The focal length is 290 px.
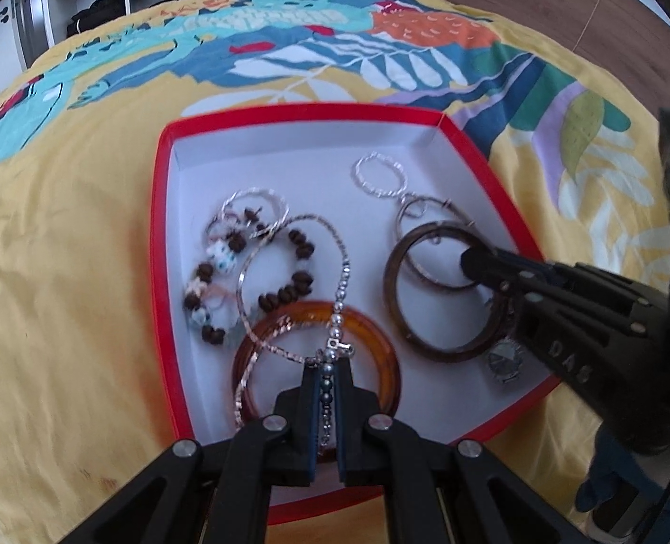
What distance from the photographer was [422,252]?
0.552 feet

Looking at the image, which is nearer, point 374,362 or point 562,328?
point 562,328

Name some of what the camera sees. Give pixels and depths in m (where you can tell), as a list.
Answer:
- red box [160,235]: 0.115 m
- beaded chain [337,319]
- bed [47,302]
- amber bangle [380,344]
- brown bead bracelet [283,297]

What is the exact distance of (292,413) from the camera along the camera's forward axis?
0.277 ft

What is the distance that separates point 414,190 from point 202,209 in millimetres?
139

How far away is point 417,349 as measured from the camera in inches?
5.34

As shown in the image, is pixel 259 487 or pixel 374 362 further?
pixel 374 362

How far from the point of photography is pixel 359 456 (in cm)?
6.6

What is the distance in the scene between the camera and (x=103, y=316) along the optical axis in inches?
4.50

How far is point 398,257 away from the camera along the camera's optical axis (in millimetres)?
149

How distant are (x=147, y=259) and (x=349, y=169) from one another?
5.47 inches

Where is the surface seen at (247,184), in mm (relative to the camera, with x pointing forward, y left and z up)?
(169, 53, 54)

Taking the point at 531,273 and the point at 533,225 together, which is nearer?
the point at 531,273

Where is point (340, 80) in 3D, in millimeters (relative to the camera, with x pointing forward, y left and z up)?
(251, -7, 196)

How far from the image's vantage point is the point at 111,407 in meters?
0.095

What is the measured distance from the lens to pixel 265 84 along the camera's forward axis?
23.1 centimetres

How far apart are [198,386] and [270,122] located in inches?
6.21

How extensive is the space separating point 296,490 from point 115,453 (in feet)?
0.283
